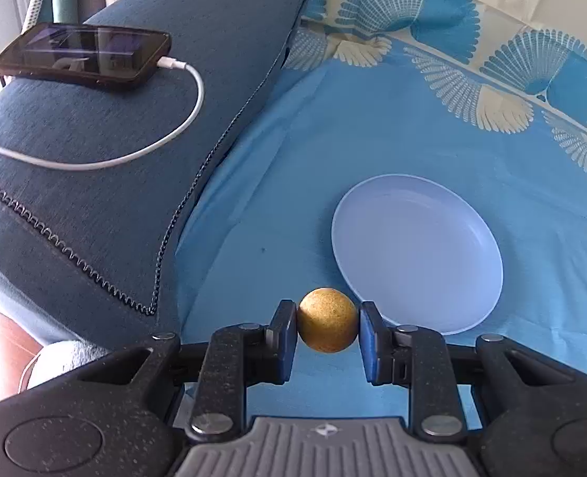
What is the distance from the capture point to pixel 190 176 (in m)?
0.36

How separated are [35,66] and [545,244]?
60.5 cm

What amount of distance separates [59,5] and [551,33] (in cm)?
97.2

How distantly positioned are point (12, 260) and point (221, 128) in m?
0.27

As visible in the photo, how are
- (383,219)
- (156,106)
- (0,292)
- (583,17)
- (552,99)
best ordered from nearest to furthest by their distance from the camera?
(0,292) < (156,106) < (383,219) < (583,17) < (552,99)

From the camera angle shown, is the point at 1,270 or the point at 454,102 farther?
the point at 454,102

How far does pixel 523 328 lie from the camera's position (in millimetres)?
372

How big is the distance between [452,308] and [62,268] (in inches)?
13.73

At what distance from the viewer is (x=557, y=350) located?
1.180 ft

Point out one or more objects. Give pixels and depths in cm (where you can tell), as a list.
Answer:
- small golden-brown ball (327, 320): 13.0 cm
- white cable (172, 135)
- blue armrest (104, 190): 24.2 cm
- pale plate (476, 233): 42.2 cm
- phone (83, 56): 26.1 cm
- blue sheet (288, 180): 44.3 cm

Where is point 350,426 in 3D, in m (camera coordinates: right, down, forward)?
(0.009, 0.033, 0.062)

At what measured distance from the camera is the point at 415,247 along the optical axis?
1.348 feet

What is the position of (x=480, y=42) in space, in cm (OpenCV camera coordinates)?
(33.1, -35.3, 57.9)

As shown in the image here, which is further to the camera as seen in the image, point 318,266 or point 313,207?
point 313,207

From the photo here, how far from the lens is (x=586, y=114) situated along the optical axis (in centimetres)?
59.7

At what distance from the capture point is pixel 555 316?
1.261ft

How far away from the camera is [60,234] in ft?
0.70

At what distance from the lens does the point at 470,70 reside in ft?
2.02
